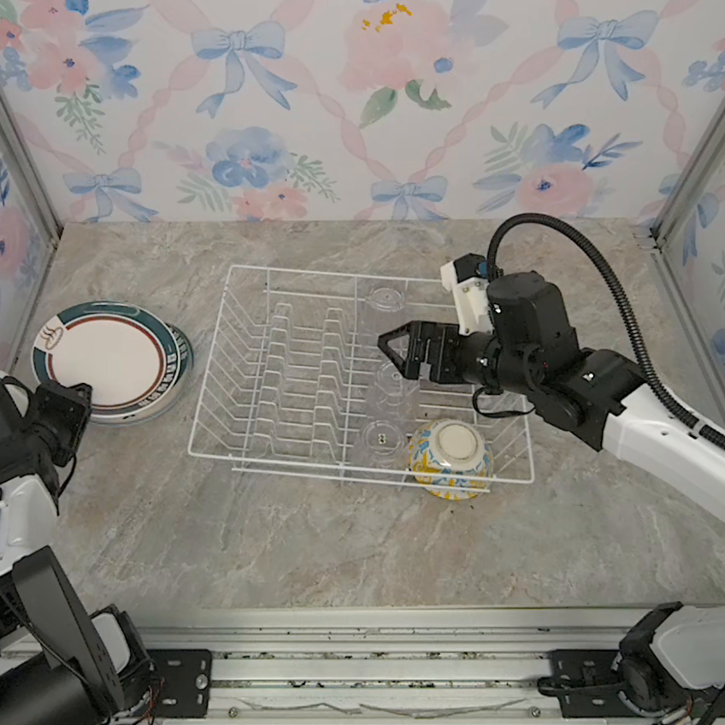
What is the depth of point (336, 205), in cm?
122.2
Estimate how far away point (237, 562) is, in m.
0.849
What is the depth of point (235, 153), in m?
1.129
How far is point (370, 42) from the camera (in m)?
0.969
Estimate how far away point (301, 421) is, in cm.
97.0
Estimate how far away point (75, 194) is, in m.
1.199
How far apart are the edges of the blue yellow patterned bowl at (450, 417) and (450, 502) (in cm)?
11.3
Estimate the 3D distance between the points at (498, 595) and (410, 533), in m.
0.132
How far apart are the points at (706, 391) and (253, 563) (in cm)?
75.7
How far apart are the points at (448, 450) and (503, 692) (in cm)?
28.6
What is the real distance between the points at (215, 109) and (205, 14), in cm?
15.6
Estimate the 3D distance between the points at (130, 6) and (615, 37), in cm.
72.1
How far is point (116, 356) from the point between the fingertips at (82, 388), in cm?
8.2
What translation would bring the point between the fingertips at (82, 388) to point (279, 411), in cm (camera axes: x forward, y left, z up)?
8.2, -26.7, -4.7
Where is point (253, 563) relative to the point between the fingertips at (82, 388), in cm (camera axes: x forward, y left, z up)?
-3.8, -24.1, -22.7
